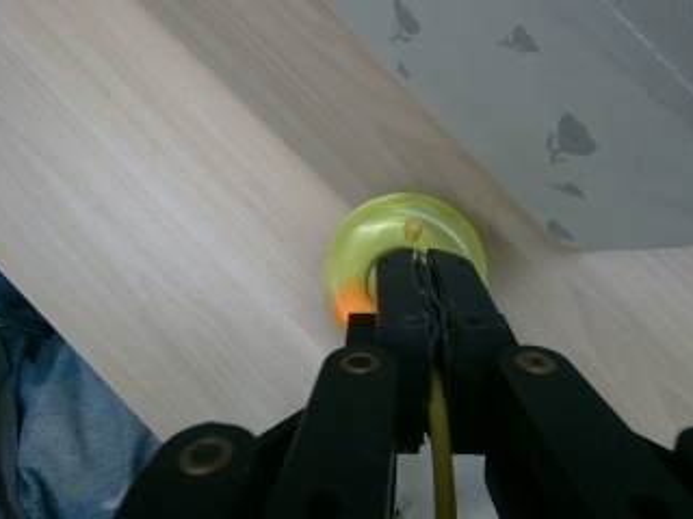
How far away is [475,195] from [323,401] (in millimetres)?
253

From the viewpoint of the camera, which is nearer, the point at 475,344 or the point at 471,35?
the point at 475,344

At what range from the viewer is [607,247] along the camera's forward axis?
9.48 inches

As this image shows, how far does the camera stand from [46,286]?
12.56 inches

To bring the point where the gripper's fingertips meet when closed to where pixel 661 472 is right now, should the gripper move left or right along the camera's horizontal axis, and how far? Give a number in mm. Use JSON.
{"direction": "right", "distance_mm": 18}

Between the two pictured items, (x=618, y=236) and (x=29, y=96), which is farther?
(x=29, y=96)

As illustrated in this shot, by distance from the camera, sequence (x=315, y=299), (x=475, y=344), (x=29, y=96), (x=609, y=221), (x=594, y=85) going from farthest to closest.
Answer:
(x=29, y=96) → (x=315, y=299) → (x=609, y=221) → (x=594, y=85) → (x=475, y=344)

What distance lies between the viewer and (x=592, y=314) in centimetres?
28.8

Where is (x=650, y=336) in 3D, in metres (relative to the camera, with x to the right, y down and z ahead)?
(0.193, 0.049, 0.285)

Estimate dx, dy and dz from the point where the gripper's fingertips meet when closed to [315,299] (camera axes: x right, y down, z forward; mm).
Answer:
(-36, 19, 191)

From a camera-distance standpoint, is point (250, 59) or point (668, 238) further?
point (250, 59)

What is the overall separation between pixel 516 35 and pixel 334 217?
0.166 m

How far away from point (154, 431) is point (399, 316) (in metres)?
0.281

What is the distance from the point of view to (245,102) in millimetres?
309

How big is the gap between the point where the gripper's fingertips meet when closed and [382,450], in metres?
0.060

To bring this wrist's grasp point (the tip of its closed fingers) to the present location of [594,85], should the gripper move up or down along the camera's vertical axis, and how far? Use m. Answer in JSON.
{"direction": "up", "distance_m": 0.063}

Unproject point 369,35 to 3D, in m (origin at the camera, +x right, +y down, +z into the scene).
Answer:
(0.014, -0.132, 0.275)

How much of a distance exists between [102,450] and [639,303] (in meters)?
0.369

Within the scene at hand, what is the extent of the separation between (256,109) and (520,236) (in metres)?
0.189

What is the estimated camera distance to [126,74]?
0.317 meters

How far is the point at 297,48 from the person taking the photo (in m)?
0.307

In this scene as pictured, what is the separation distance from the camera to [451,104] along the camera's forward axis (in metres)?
0.252

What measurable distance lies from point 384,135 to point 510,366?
0.249m

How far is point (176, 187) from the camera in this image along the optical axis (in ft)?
1.024

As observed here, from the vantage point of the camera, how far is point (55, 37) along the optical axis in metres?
0.322

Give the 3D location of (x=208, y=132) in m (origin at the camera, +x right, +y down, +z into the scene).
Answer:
(-0.088, -0.082, 0.311)

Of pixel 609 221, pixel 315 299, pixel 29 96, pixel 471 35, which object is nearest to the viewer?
pixel 471 35
